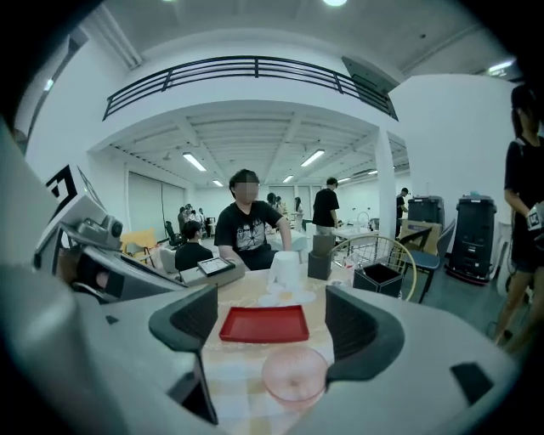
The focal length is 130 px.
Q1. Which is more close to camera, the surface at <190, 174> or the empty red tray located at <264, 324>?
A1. The empty red tray located at <264, 324>, by the look of it.

